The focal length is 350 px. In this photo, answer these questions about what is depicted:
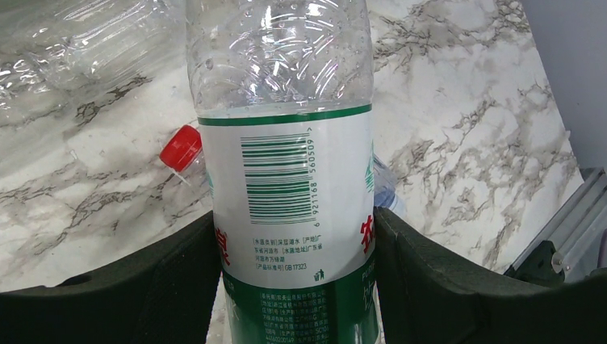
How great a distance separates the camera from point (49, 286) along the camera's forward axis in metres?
0.24

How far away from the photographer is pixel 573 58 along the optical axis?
0.55 m

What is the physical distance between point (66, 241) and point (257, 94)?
0.710ft

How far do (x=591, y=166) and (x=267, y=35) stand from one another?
72.8 centimetres

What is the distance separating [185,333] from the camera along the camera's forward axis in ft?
0.32

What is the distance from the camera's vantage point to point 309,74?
10.2 centimetres

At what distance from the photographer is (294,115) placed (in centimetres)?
9.8

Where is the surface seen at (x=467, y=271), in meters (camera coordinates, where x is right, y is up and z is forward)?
(0.038, -0.023, 0.079)

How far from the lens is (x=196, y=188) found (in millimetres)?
285

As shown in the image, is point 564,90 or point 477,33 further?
point 564,90

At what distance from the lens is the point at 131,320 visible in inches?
2.75

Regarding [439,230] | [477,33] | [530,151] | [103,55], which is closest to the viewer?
[103,55]

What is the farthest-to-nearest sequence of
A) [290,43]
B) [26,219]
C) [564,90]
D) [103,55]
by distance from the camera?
[564,90]
[103,55]
[26,219]
[290,43]

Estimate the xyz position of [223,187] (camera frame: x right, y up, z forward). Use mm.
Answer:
(-25, -5, 111)

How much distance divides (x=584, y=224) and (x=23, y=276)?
72.9 centimetres

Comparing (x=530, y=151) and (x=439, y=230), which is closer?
(x=439, y=230)

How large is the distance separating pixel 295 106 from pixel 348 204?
3.5 cm

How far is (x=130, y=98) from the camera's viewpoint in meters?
0.27

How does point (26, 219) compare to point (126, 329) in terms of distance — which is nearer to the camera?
point (126, 329)

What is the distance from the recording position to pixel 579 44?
1.751 feet

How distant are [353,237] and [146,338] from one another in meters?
0.07

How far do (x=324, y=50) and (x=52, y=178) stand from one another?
22.9cm

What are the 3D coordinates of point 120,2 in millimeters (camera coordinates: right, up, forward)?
(-140, 129, 270)
